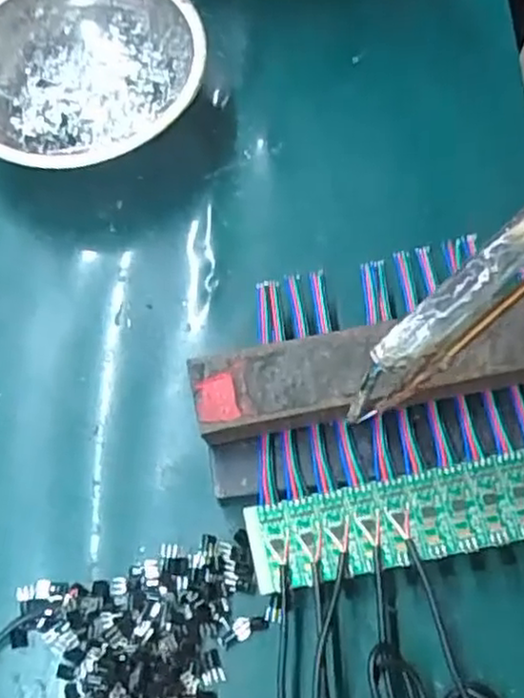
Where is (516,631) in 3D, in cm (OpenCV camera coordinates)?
(9.7, 10.8, 27.4)

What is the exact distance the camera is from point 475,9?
399mm

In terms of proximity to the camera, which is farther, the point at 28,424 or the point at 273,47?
the point at 273,47

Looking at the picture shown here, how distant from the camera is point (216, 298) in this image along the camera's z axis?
33.0 cm

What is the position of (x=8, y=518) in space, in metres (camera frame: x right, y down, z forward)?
(-0.108, 0.072, 0.291)

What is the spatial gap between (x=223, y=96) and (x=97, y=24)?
7.9 centimetres

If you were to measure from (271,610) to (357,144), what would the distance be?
0.231 metres

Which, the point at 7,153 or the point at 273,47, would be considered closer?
the point at 7,153

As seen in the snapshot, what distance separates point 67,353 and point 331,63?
8.36 inches

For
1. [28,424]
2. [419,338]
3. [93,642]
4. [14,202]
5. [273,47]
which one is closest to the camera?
[419,338]

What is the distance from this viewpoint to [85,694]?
0.849 ft

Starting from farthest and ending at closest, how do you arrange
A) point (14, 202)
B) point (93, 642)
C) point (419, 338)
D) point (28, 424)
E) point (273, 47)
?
point (273, 47)
point (14, 202)
point (28, 424)
point (93, 642)
point (419, 338)

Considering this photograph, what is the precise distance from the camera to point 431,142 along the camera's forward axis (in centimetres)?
36.4

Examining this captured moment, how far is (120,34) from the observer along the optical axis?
38.3cm

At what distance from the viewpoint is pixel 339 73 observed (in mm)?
383

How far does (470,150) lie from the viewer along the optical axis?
36.5 centimetres

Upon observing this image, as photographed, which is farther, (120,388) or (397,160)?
(397,160)

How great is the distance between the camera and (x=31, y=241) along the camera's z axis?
0.348m

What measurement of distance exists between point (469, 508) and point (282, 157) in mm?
195

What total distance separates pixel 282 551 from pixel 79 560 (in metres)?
0.084

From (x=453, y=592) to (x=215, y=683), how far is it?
9.9cm

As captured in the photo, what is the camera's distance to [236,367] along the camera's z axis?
0.279 meters

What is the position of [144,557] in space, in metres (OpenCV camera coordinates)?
(-0.049, 0.086, 0.284)
